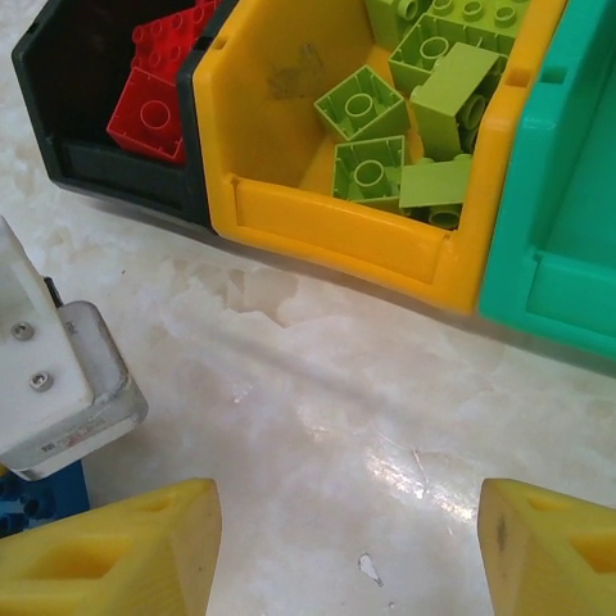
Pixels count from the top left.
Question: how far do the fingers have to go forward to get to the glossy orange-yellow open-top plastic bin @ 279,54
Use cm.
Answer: 16.9

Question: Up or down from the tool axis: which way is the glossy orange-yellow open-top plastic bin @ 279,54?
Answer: up

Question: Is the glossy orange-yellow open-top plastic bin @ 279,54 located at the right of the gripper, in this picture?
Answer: no

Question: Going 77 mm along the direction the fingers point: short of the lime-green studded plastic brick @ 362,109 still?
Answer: yes

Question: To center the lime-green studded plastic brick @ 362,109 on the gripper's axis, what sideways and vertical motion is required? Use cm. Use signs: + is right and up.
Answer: [0.8, 5.6]

